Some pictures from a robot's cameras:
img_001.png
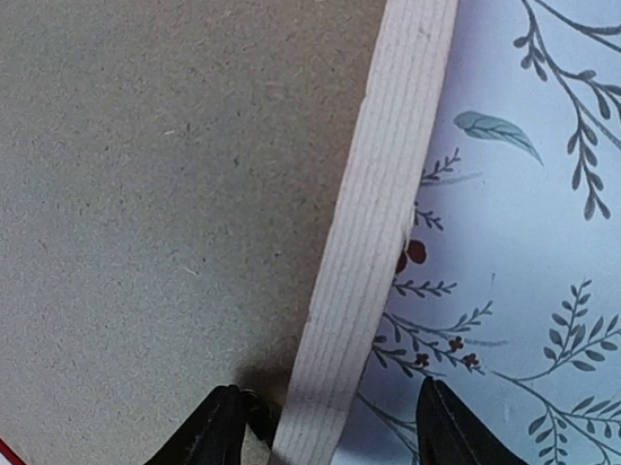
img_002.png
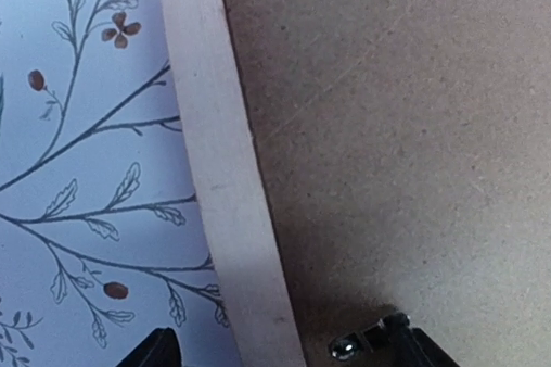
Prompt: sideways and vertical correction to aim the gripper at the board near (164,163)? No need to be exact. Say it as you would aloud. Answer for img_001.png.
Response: Left: fifty millimetres and up: fifty-two millimetres

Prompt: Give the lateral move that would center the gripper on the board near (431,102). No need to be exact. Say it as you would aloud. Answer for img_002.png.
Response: Right: forty-three millimetres

